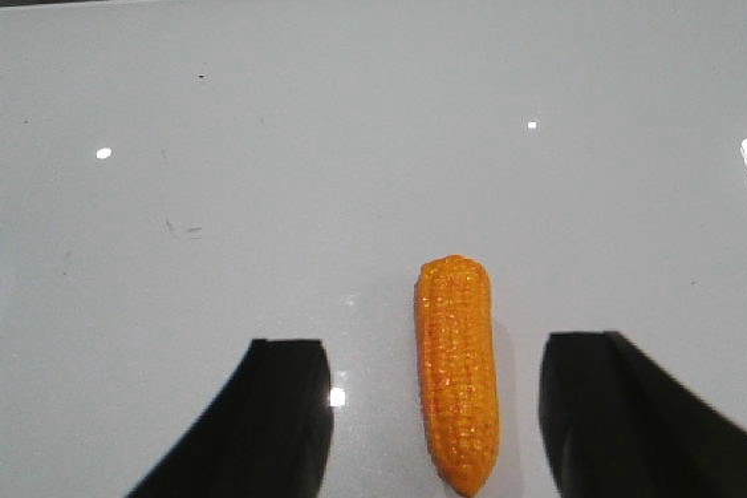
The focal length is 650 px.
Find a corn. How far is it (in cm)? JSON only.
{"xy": [453, 288], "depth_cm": 37.4}
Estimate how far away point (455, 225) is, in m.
0.47
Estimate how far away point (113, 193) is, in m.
0.53
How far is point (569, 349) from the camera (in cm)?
10.6
